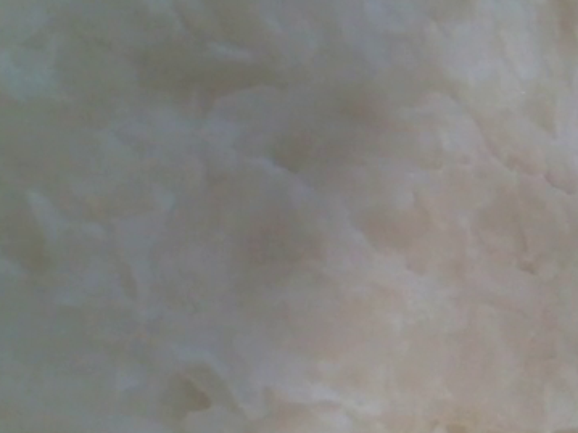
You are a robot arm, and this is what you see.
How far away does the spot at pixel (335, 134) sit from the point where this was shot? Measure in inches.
8.7
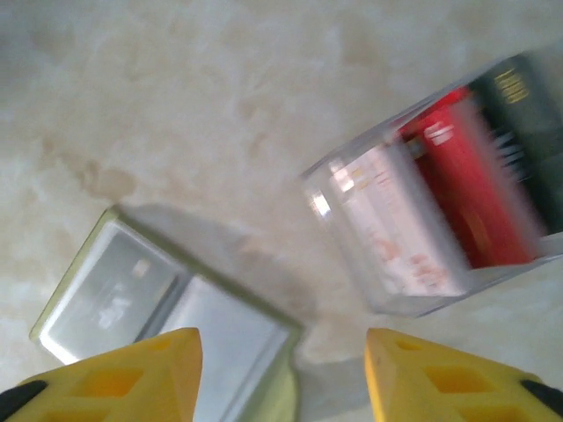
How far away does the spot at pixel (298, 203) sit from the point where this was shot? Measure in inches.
9.2
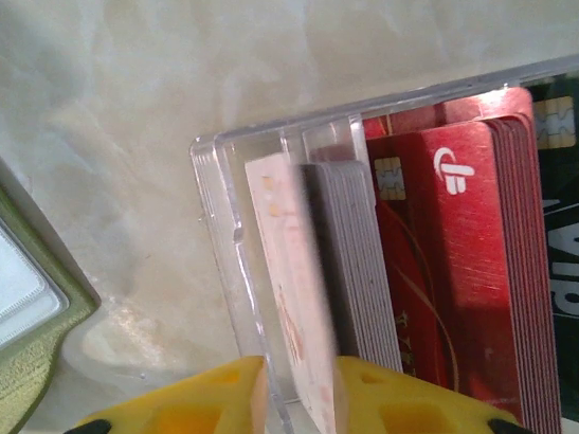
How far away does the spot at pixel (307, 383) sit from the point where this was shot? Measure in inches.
4.8
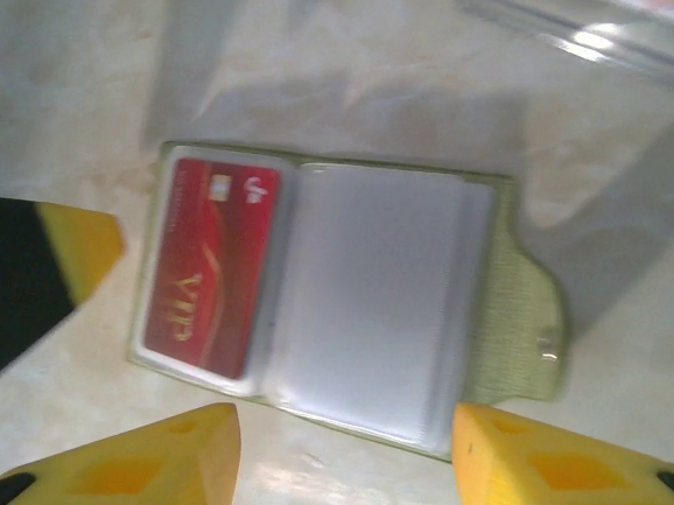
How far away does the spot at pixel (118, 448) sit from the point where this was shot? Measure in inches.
2.8
